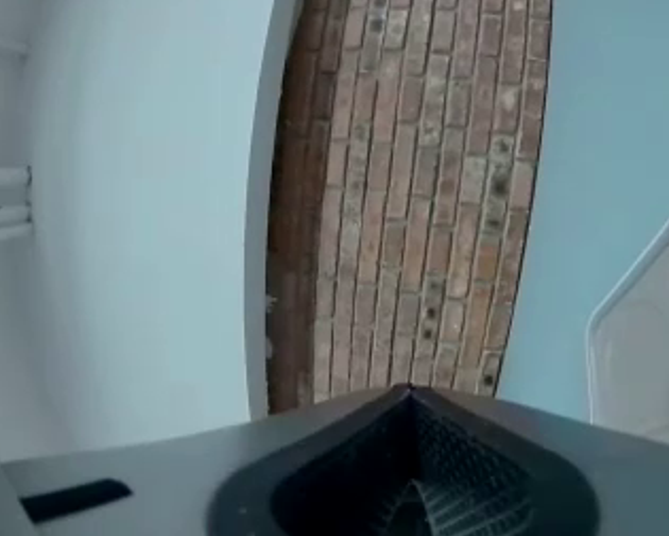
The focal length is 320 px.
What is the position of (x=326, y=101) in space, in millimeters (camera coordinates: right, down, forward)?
(-38, -458, 831)

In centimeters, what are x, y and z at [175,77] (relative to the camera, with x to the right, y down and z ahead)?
(-49.8, -54.5, 85.6)

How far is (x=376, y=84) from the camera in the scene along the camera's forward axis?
2.511ft

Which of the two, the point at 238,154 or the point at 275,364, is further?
the point at 275,364

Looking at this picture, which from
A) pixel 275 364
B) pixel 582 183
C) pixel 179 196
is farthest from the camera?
pixel 275 364

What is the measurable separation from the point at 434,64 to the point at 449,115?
144 millimetres

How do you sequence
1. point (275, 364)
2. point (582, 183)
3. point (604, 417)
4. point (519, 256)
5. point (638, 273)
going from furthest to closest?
1. point (275, 364)
2. point (519, 256)
3. point (582, 183)
4. point (604, 417)
5. point (638, 273)

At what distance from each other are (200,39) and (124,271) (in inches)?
31.64

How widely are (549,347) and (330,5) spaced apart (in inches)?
40.14

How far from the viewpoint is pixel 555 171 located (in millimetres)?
511

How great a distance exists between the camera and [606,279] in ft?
0.92

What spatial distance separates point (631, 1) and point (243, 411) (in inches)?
50.72

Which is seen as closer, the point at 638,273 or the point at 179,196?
the point at 638,273

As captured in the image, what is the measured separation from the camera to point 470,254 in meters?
0.76

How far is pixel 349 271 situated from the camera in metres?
0.91

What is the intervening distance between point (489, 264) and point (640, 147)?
554 mm

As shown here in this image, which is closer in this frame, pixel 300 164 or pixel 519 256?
pixel 519 256

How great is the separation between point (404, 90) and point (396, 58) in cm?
9.4

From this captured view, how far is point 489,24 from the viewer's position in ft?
2.01

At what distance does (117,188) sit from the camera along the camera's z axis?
3.426 feet

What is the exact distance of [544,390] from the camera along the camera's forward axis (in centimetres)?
43.3

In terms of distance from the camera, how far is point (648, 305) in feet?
0.54

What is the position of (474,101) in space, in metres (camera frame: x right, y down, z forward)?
(0.332, -0.414, 0.676)
